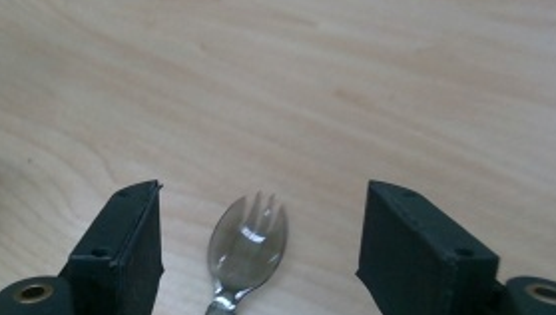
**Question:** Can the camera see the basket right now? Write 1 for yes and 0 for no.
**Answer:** 0

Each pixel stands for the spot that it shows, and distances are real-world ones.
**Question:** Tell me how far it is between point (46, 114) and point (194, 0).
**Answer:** 13.0 centimeters

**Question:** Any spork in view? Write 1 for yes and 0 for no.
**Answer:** 1

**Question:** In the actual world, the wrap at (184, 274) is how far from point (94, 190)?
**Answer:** Can't see any wrap

